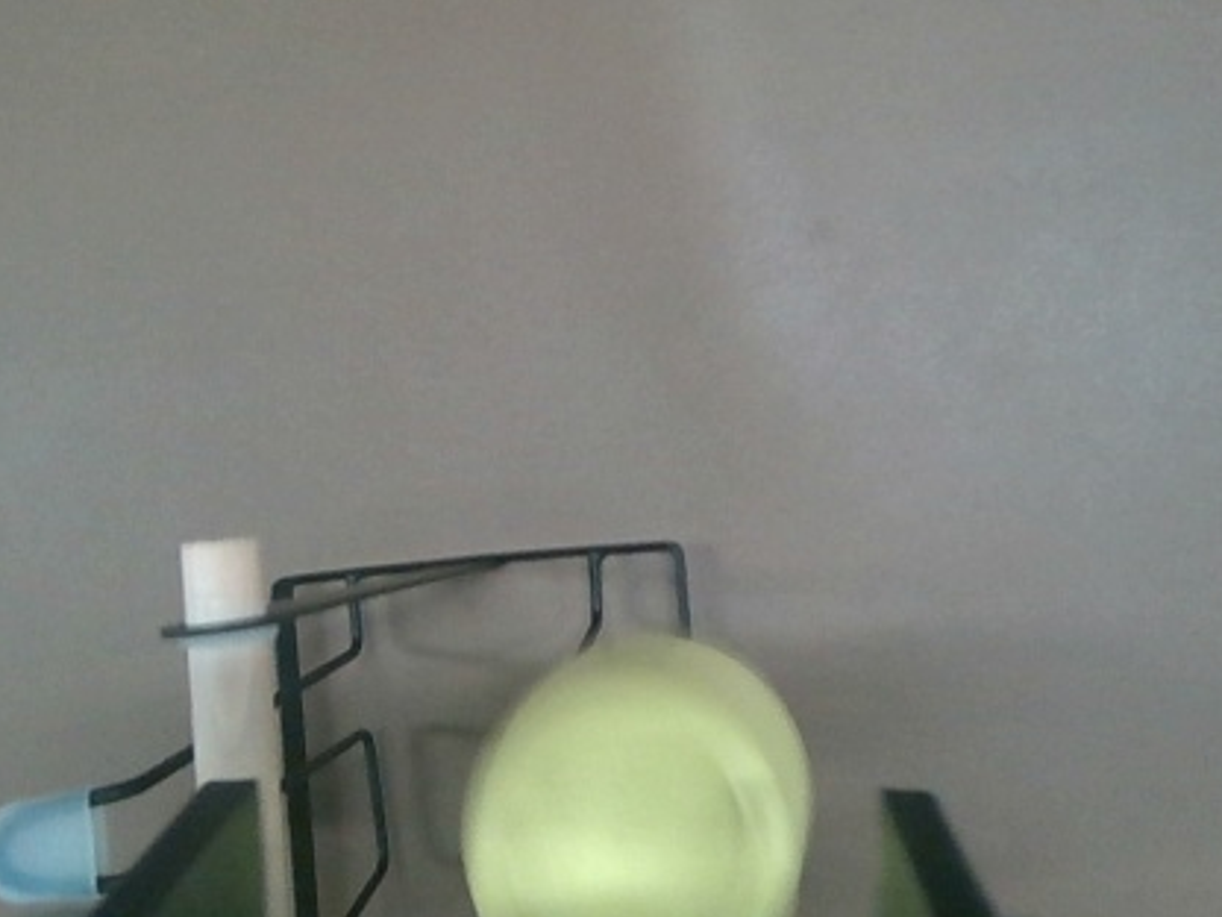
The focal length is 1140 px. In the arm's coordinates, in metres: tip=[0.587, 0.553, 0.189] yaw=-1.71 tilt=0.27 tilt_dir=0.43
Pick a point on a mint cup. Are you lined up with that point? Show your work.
Mint cup: at (635, 806)
Spot straight below the gripper: (627, 760)
Error right in the picture ≈ 0.002 m
Error up in the picture ≈ -0.008 m
Picture right, in the arm's axes = (cos(yaw), sin(yaw)) = (cos(-1.71), sin(-1.71)) = (-0.139, -0.990)
Picture up, in the arm's axes = (-sin(yaw), cos(yaw)) = (0.990, -0.139)
Move = error right × picture right + error up × picture up = 0.002 × (-0.139, -0.990) + (-0.008) × (0.990, -0.139) = (-0.008, -0.001) m
Goal = tip + move = (0.587, 0.553) + (-0.008, -0.001) = (0.579, 0.552) m
Length of the move = √((-0.008)² + (-0.001)²) = 0.008 m
Lined up (within 0.02 m)? 0.008 < 0.02, so yes
